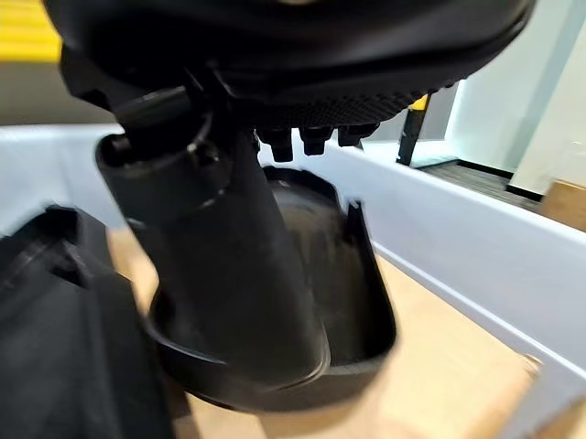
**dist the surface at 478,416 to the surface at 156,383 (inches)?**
Somewhere around 6.2 inches.

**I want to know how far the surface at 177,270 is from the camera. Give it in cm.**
Looks like 6.4 centimeters.

